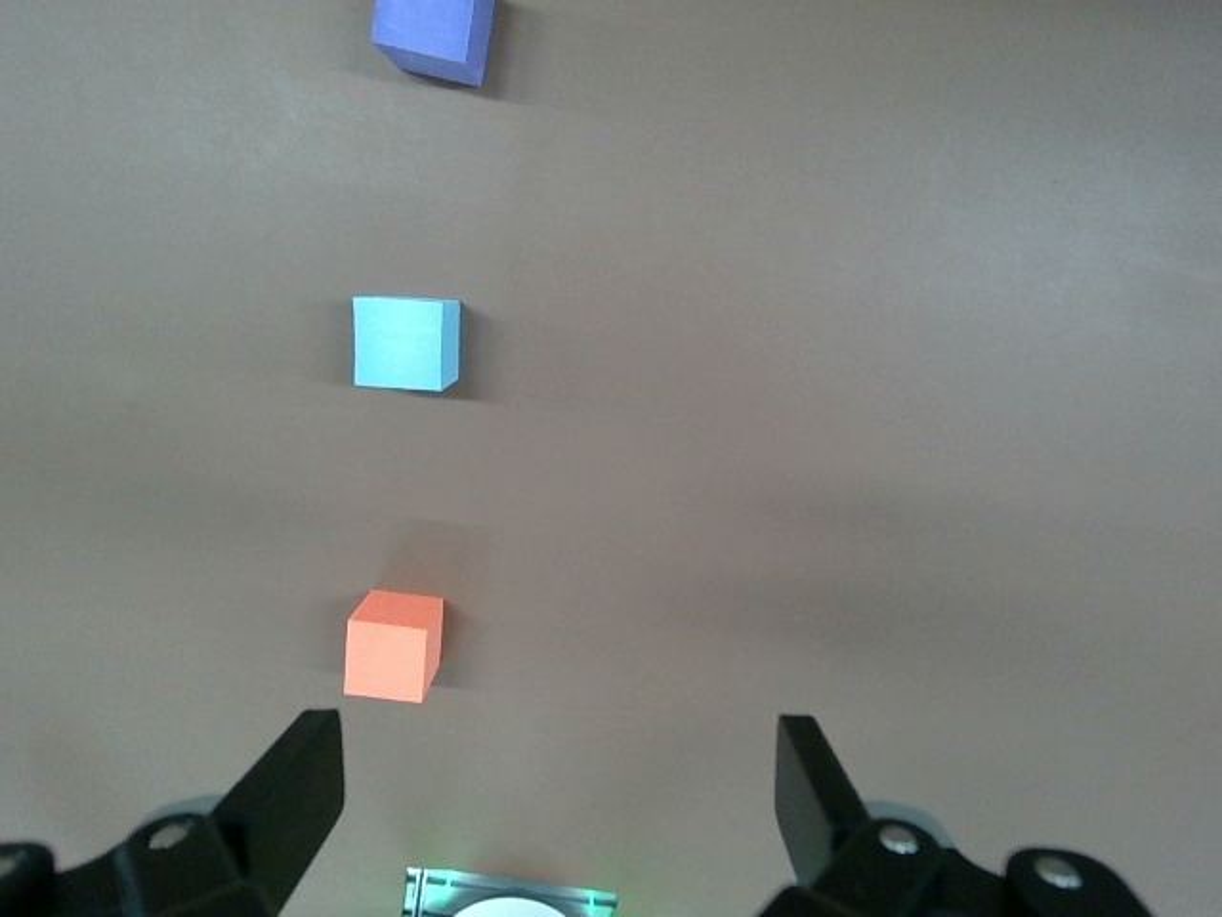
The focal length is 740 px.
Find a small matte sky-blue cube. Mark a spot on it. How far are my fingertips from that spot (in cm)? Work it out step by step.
Where the fingertips would meet: pixel (567, 730), depth ≈ 16.4 cm
Small matte sky-blue cube: pixel (405, 335), depth ≈ 49.9 cm
Ahead = object depth − fingertip depth = 49.9 − 16.4 = 33.5 cm
Right of the fingertips ≈ -13.1 cm
Down from the fingertips ≈ -14.5 cm
Straight-line distance = √(ahead² + right² + down²) = √(33.5² + (-13.1)² + (-14.5)²) = 38.8 cm
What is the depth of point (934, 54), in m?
0.515
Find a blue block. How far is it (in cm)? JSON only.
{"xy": [426, 37], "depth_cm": 45.6}
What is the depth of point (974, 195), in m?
0.538
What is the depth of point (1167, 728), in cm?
64.3
